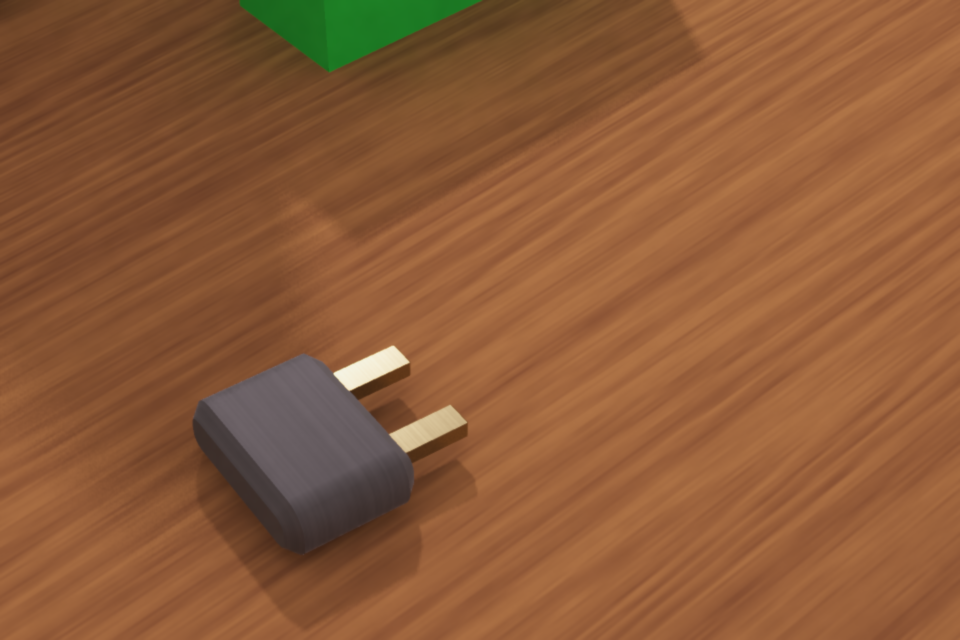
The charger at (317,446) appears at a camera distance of 41.6 cm.
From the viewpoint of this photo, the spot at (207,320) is 46.5 cm away.
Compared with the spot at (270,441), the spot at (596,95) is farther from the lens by 10.9 cm.
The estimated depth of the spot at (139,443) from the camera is 43.6 cm.
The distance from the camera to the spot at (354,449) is 41.5 cm.
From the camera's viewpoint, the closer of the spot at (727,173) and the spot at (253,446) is the spot at (253,446).
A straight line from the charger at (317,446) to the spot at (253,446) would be 1.3 cm long.
